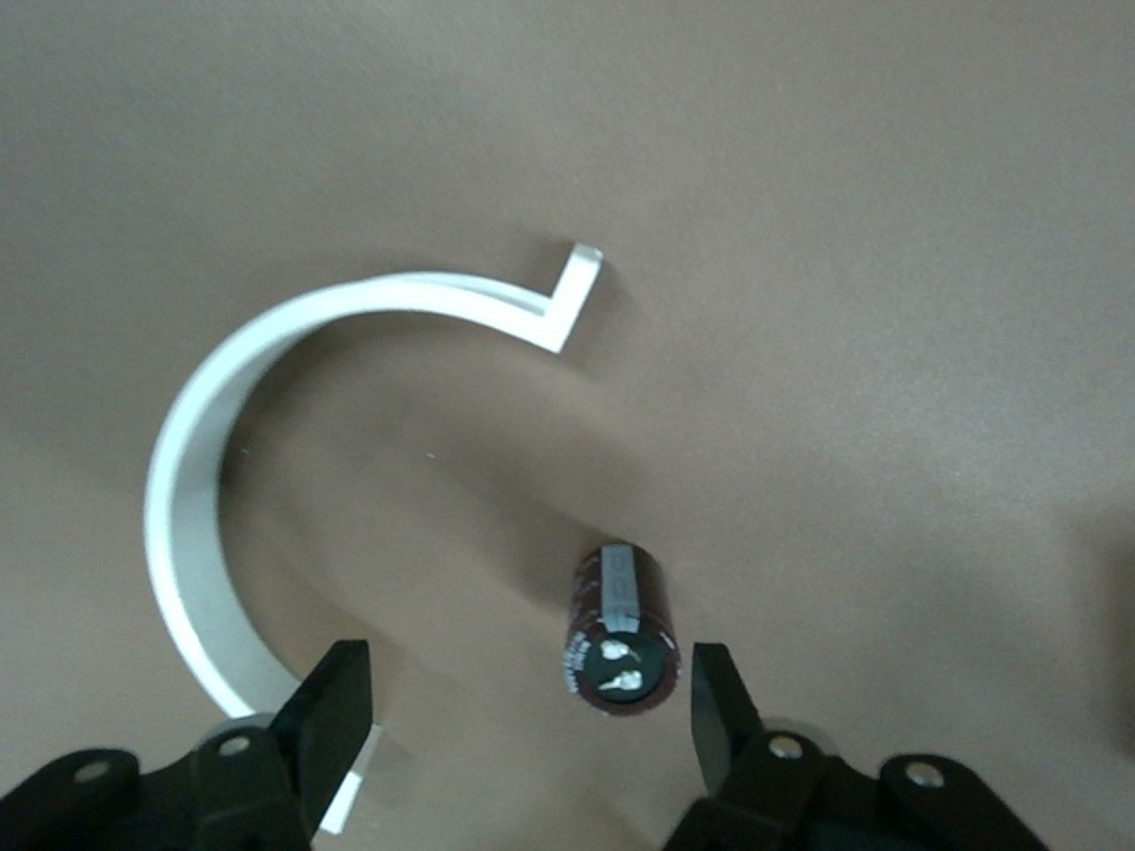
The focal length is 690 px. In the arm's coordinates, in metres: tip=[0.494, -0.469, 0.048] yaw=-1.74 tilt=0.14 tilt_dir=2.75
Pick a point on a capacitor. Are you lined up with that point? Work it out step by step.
Capacitor: pixel (621, 655)
Spot straight below the gripper: (544, 595)
Offset right in the picture ≈ 0.022 m
Offset up in the picture ≈ 0.010 m (measured parallel to the ground, though from here the point appears below the landing spot)
Picture right, in the arm's axes = (cos(yaw), sin(yaw)) = (cos(-1.74), sin(-1.74)) = (-0.168, -0.986)
Picture up, in the arm's axes = (-sin(yaw), cos(yaw)) = (0.986, -0.168)
Move = offset right × picture right + offset up × picture up = 0.022 × (-0.168, -0.986) + 0.010 × (0.986, -0.168) = (0.006, -0.023) m
New position = tip + move = (0.494, -0.469) + (0.006, -0.023) = (0.500, -0.492) m
Length of the move = √(0.006² + (-0.023)²) = 0.024 m
Lined up (within 0.02 m)? 0.024 ≥ 0.02, so no
